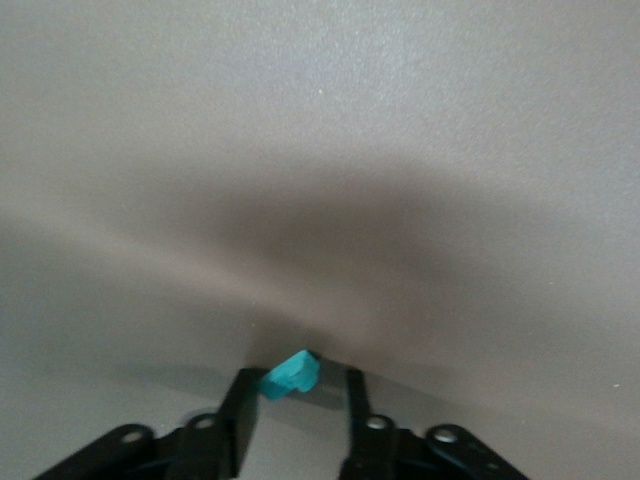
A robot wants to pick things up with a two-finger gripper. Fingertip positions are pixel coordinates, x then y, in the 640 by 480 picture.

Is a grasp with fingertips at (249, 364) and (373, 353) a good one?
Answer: No

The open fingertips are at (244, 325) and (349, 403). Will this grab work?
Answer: Yes

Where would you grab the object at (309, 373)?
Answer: [[272, 343], [304, 401]]

